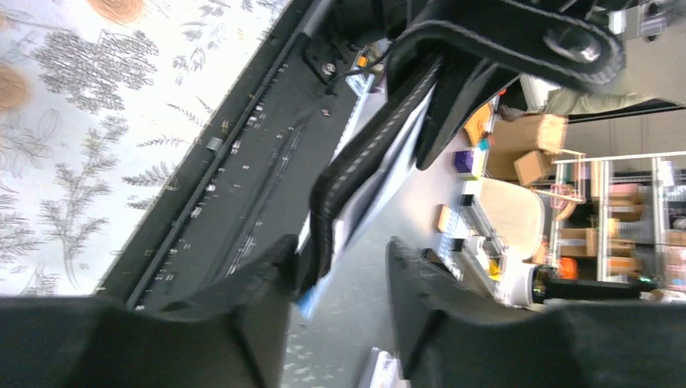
Prompt: Grasp planning: width of the box at pixel (535,163)? (Unit: m) Number only.
Response: 0.34

